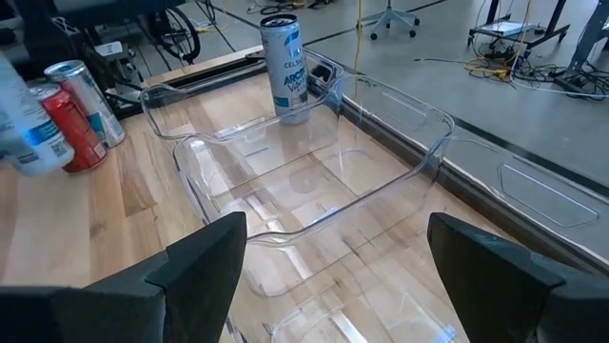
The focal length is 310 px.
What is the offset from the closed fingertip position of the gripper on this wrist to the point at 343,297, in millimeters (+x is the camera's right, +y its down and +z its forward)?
(22, 98, 182)

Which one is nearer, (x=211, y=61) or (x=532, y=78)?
(x=211, y=61)

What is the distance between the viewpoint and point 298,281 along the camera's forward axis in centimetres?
30.8

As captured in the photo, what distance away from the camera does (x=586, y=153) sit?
1650 mm

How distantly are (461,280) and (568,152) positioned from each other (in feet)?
6.886

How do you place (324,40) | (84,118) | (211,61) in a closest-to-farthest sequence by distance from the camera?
(84,118), (211,61), (324,40)

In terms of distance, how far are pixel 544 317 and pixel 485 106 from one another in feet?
7.900

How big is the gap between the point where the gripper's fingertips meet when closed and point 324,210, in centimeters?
26.9

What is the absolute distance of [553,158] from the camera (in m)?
1.651

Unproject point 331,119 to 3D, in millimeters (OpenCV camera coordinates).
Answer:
(35, -82, 474)

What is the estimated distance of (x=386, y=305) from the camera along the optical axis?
281 mm

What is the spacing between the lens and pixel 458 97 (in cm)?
222.6

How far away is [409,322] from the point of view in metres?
0.268

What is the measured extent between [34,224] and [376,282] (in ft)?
1.456

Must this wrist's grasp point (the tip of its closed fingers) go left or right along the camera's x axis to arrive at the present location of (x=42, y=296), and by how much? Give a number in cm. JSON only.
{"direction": "left", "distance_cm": 4.1}

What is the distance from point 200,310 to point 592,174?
2.053m

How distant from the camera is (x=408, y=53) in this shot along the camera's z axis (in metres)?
2.932

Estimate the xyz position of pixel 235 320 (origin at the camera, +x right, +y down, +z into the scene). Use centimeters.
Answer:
(-6.8, 13.6, 28.4)

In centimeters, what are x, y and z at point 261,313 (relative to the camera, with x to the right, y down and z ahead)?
(-4.4, 13.1, 28.7)

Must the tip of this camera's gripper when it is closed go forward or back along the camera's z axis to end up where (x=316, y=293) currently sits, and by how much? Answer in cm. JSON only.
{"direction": "forward", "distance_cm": 18.8}

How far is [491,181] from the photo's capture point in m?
0.341

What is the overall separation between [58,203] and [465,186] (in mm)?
544

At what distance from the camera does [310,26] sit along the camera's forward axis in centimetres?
393.0

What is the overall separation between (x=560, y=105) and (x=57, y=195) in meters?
2.622

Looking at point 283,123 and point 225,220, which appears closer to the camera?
point 225,220

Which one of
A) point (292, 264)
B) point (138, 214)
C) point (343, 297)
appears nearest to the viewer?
point (343, 297)
